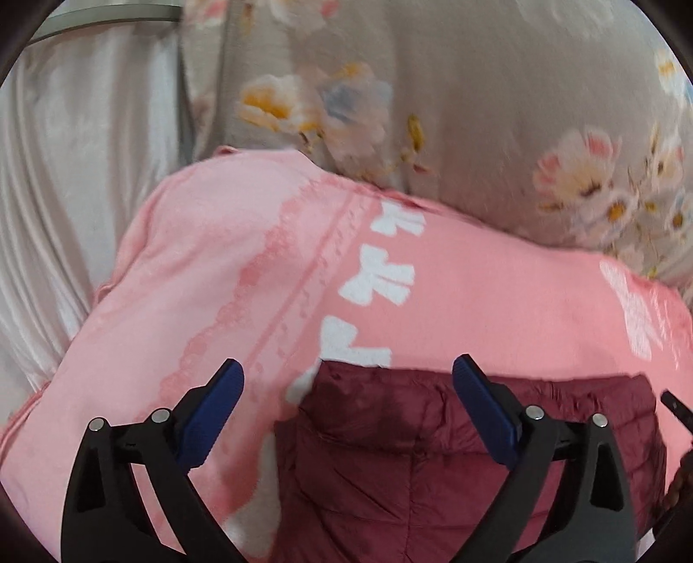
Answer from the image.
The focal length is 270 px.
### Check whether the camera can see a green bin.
no

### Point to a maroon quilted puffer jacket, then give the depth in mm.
column 433, row 455, 187 mm

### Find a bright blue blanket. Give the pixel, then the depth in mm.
not in this picture

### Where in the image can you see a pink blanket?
column 217, row 282

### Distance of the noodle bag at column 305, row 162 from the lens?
no noodle bag visible

